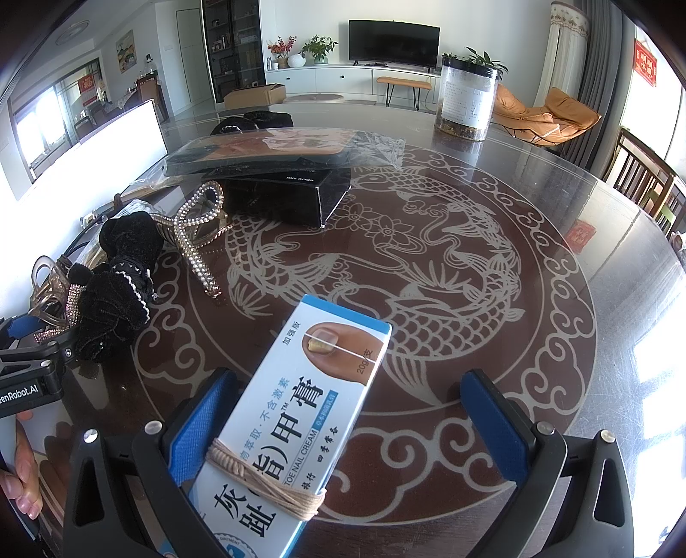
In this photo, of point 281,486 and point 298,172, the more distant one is point 298,172.
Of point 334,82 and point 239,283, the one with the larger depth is point 334,82.
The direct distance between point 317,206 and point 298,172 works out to 2.7 cm.
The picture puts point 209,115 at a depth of 42.6 cm.
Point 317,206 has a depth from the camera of 15.8 cm.
